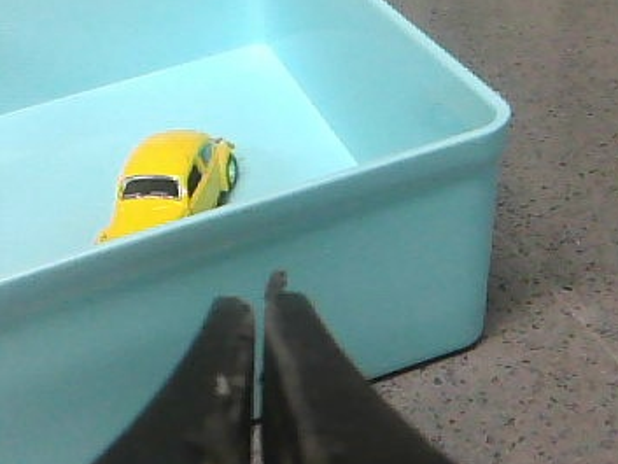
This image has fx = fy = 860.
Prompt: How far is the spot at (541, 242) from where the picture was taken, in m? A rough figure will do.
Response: 0.39 m

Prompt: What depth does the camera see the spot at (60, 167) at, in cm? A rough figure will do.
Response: 47 cm

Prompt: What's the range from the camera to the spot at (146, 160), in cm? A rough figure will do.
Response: 40 cm

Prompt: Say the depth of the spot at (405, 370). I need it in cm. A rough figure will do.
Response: 34 cm

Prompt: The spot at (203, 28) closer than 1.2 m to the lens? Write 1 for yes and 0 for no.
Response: 1

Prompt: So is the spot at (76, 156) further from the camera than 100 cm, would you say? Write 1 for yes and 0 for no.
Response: 0

